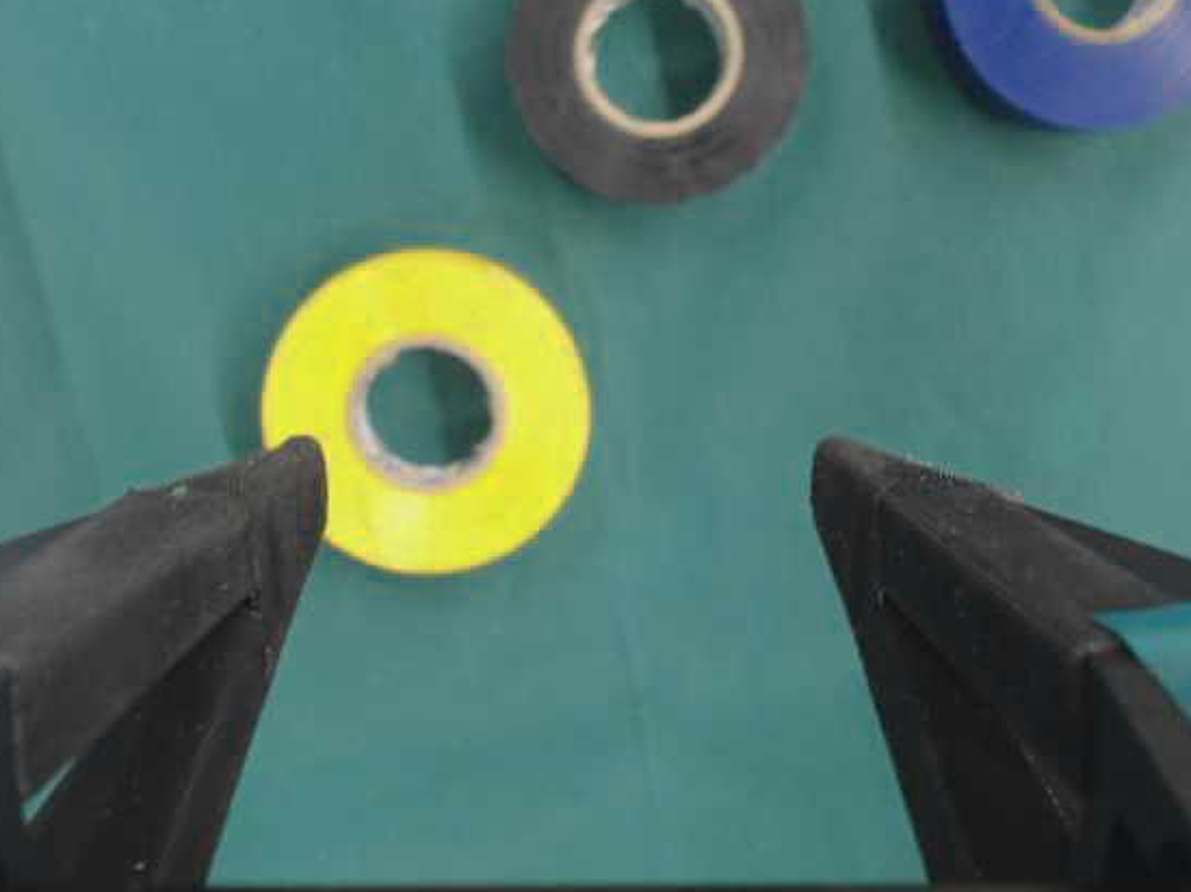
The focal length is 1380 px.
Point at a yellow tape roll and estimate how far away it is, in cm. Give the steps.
Pixel: (408, 518)
Endpoints: (344, 273), (519, 547)
Apparent size = √((519 - 344)² + (547 - 273)²) = 325 px
True size ≈ 7.4 cm
Distance = focal length · true size / apparent size = 1380 · 7.4 / 325 = 31.4 cm
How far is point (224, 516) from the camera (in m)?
0.13
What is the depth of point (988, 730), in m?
0.13
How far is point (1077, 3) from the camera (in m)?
0.32
